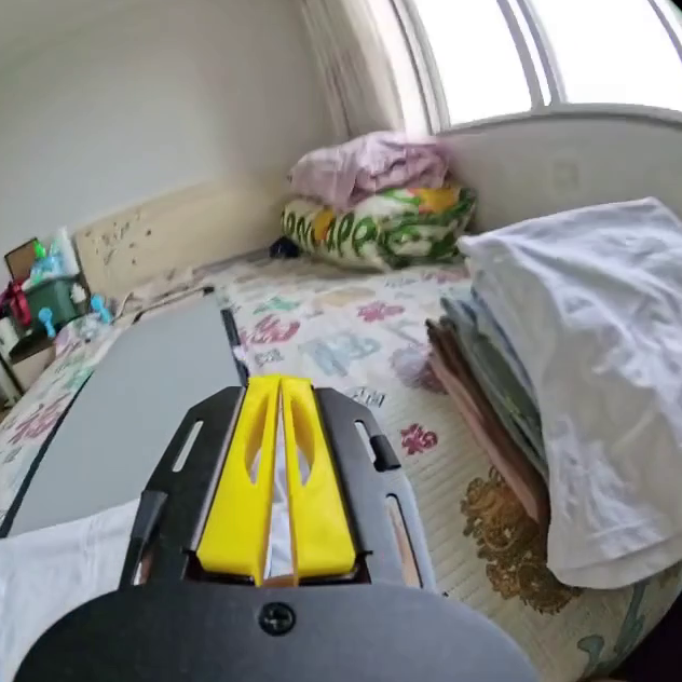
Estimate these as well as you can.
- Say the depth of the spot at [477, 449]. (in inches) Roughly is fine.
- Depth: 18 in.
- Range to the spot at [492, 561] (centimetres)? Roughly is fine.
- Somewhere near 28 cm.
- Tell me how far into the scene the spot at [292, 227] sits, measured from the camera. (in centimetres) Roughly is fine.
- 235 cm from the camera.
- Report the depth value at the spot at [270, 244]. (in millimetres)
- About 2862 mm from the camera.
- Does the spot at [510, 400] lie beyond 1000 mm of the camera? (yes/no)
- No.
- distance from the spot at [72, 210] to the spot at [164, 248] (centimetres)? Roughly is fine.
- Roughly 100 cm in a straight line.
